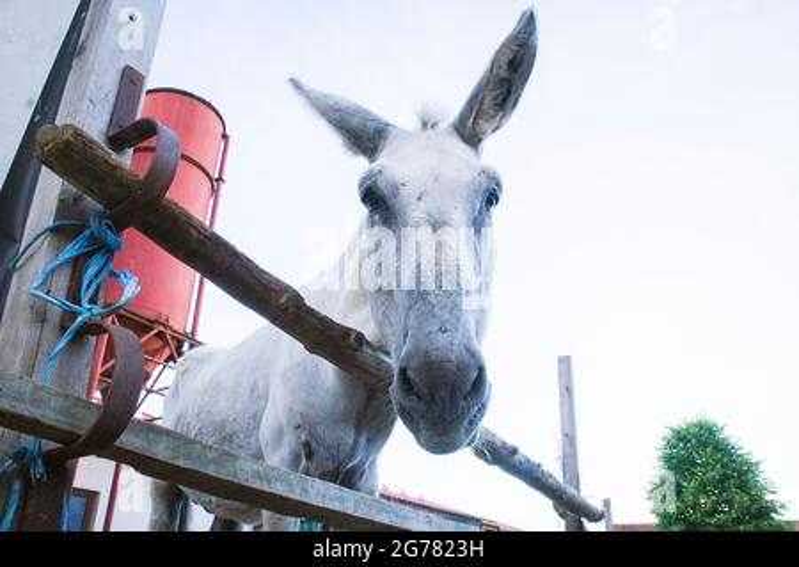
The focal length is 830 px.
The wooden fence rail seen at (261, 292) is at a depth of 2.19m.
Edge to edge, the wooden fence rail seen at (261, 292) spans 0.10m.
